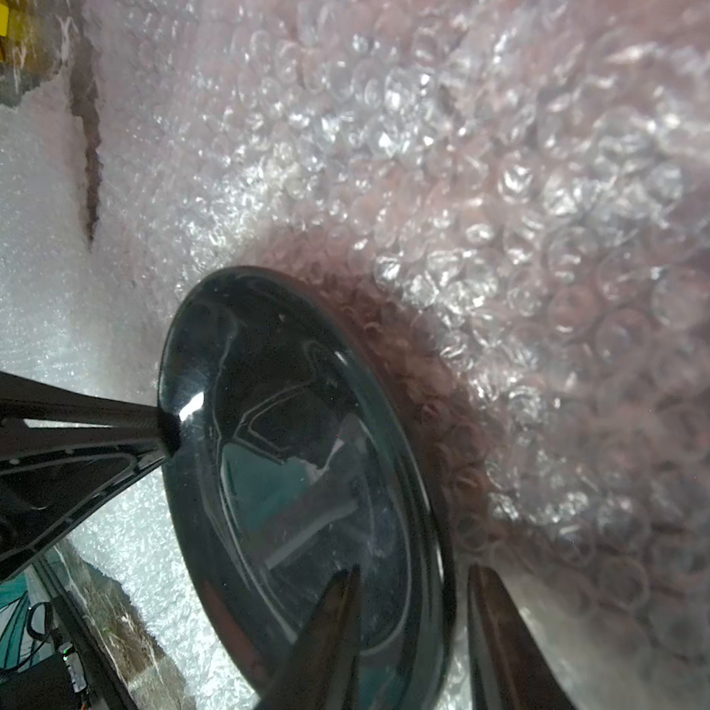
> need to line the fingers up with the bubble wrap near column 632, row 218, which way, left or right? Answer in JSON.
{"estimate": "right"}
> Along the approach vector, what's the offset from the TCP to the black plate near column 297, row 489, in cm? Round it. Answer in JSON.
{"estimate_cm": 4}
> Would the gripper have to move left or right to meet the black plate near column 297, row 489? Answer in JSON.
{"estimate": "left"}
